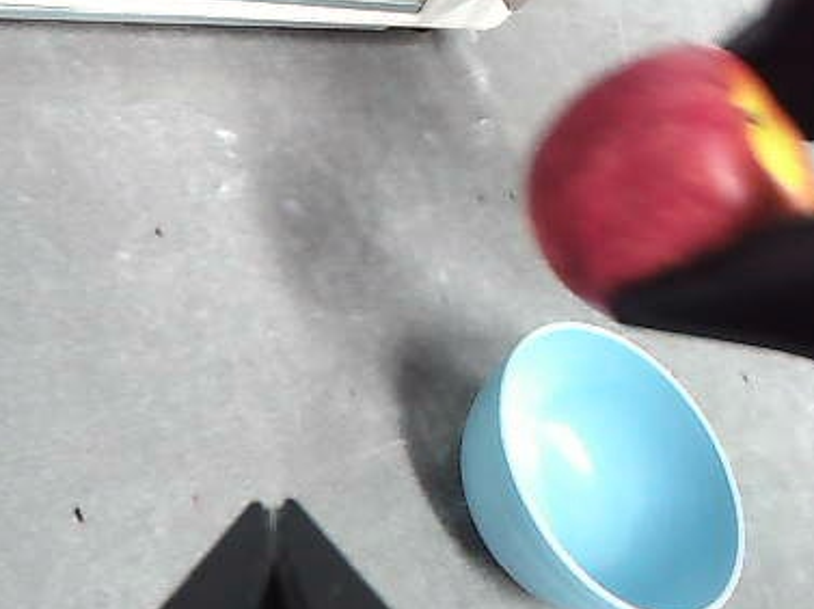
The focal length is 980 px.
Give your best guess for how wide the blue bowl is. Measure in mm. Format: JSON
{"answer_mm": 113}

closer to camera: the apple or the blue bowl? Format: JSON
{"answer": "apple"}

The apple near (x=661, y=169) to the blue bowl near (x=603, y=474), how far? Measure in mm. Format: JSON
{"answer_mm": 213}

